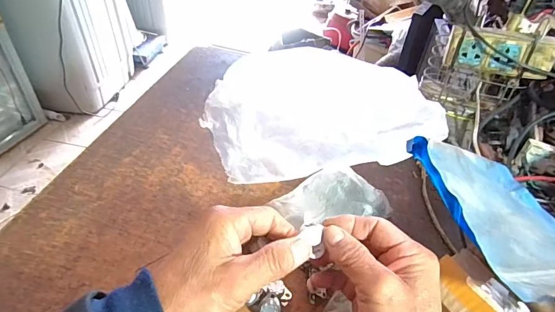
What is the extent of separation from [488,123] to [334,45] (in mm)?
1956

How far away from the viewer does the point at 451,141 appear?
1.831 ft

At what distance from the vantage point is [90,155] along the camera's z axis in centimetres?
47.9

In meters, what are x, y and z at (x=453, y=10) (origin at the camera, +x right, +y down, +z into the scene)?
(0.257, -0.212, 0.543)

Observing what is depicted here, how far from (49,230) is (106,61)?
1.773m

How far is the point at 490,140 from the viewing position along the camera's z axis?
562 mm

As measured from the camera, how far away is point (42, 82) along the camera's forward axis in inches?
68.64

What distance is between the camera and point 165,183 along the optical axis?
45.4 cm

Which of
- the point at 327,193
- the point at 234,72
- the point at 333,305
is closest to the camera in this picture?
the point at 333,305

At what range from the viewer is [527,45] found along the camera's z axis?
50.2 centimetres

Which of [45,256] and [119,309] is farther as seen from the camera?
[45,256]

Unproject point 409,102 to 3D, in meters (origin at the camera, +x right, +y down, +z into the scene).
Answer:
(0.166, -0.067, 0.466)

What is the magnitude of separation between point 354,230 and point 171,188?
237mm

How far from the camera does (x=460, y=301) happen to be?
0.312 m

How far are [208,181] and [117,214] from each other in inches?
4.28

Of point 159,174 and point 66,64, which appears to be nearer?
point 159,174

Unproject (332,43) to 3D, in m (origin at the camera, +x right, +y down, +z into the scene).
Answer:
(0.360, -0.738, 2.434)

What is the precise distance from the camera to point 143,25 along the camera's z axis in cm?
248.8

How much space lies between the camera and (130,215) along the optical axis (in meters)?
0.414

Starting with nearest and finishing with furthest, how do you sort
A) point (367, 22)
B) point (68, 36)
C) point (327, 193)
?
1. point (327, 193)
2. point (68, 36)
3. point (367, 22)

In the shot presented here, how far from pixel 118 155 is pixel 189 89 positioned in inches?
6.90

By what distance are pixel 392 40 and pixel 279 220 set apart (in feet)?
6.198

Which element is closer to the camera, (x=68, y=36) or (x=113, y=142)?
(x=113, y=142)
